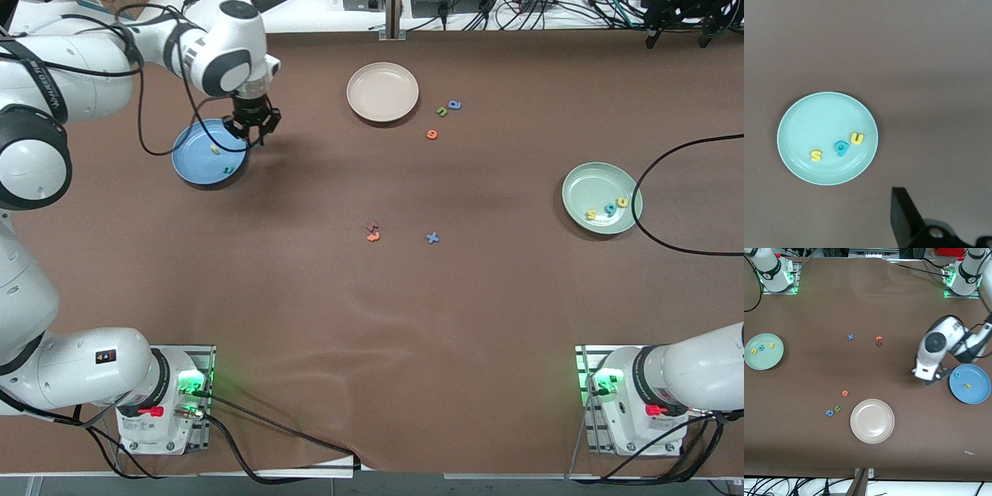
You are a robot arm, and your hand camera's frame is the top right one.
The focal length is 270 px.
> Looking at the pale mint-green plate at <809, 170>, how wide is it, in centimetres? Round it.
20 centimetres
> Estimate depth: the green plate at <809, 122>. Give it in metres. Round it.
0.54 metres
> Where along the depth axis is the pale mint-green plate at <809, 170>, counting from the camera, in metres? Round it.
0.56 metres
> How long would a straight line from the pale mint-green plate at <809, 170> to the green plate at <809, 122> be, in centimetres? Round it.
10 centimetres
